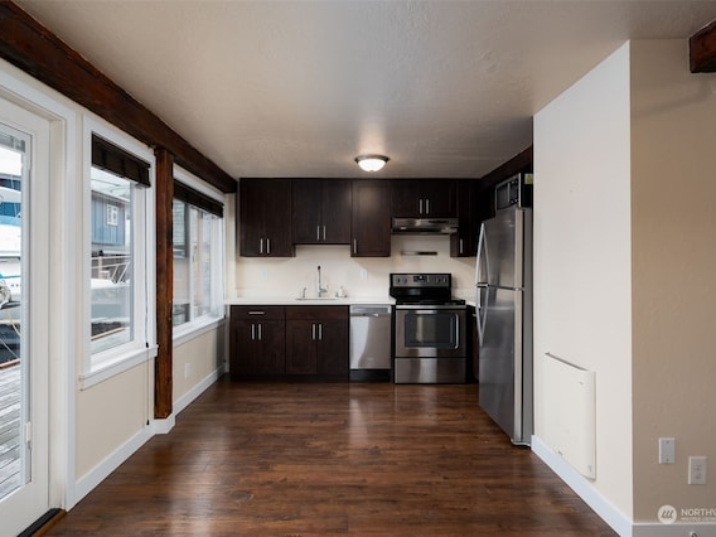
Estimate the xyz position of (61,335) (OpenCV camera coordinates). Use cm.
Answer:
(-148, 33, 211)

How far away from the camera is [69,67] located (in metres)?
1.96

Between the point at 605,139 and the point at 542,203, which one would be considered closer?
the point at 605,139

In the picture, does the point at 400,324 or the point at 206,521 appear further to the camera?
the point at 400,324

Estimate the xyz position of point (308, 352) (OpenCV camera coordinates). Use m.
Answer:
(-0.54, 0.91, 4.67)

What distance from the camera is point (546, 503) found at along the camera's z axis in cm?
232

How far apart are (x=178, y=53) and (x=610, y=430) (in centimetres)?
275

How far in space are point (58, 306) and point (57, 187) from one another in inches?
23.4

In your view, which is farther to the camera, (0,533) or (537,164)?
(537,164)

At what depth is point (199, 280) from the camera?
175 inches

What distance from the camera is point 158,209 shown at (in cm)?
317

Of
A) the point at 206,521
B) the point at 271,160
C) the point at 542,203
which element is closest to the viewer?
the point at 206,521

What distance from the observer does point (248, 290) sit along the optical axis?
5231mm

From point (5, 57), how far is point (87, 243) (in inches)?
36.9

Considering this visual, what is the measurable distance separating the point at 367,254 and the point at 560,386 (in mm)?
2819

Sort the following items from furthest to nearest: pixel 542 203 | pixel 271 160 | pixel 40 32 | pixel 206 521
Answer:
pixel 271 160 → pixel 542 203 → pixel 206 521 → pixel 40 32

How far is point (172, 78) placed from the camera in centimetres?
229

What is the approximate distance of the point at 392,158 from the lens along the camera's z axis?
4007mm

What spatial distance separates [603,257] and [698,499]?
1160 mm

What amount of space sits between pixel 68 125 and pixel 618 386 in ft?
9.81

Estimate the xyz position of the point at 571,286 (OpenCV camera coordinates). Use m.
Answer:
(1.21, 0.10, 2.48)

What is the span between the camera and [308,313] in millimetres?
4684

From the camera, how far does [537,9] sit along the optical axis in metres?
1.70
